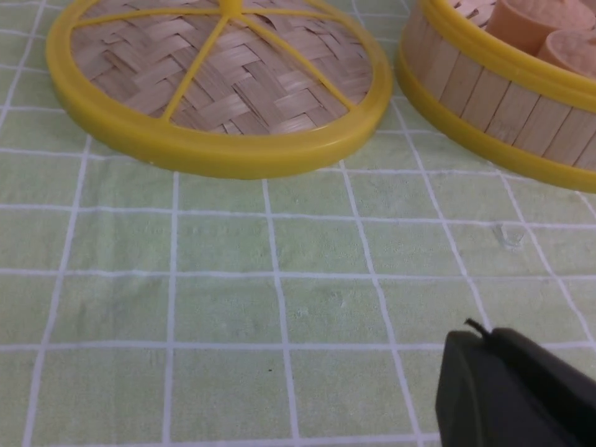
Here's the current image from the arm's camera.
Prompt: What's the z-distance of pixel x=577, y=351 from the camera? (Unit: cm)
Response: 26.5 cm from the camera.

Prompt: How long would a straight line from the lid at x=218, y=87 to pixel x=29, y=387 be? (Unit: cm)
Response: It comes to 19.4 cm.

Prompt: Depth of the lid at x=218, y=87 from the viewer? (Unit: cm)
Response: That's 32.5 cm.

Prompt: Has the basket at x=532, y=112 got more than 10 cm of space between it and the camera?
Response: yes

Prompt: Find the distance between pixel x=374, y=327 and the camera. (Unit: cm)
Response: 25.2 cm, roughly.

